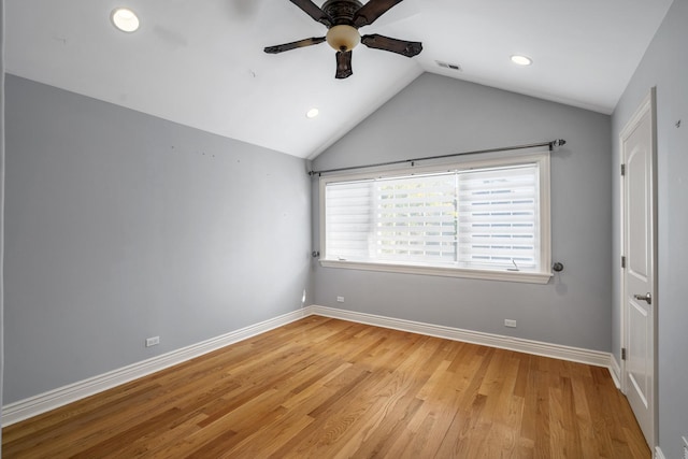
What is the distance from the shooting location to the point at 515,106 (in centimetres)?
368

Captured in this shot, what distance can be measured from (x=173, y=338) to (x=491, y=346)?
3.30m

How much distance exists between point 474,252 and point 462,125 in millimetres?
1443

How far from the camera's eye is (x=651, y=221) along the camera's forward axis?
2.03m

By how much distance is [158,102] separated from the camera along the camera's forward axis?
10.4ft

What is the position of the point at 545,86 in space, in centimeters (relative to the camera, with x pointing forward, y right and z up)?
(321, 185, 131)

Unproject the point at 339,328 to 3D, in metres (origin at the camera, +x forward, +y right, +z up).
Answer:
(4.52, -0.06, -1.28)

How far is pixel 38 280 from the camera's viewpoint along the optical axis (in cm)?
259

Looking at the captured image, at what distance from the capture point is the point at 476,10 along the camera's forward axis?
2.42 meters

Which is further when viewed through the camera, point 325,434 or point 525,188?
point 525,188

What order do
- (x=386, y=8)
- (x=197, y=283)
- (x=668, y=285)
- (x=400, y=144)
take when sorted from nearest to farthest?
(x=668, y=285) → (x=386, y=8) → (x=197, y=283) → (x=400, y=144)

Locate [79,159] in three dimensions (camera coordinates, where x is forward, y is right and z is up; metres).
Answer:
(2.79, -2.11, 0.56)

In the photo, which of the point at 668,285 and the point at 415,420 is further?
the point at 415,420

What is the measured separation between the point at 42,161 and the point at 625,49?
4.09 meters

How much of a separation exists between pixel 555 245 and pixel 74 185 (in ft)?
14.2

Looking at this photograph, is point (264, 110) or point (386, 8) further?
point (264, 110)

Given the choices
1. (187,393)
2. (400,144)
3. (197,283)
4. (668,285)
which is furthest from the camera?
(400,144)

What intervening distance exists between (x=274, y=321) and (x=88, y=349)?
2.08 metres

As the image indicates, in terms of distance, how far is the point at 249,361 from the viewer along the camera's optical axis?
3479 millimetres

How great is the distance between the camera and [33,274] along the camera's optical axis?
2568mm

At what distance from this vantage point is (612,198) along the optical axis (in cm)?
321

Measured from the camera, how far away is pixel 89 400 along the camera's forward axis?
2758 millimetres

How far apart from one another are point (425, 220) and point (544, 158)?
1.42 metres
